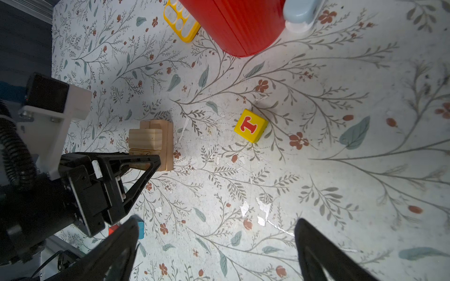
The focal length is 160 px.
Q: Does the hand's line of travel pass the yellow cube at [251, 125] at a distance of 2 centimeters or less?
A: nope
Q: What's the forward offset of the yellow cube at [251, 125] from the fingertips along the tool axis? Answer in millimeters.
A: 107 millimeters
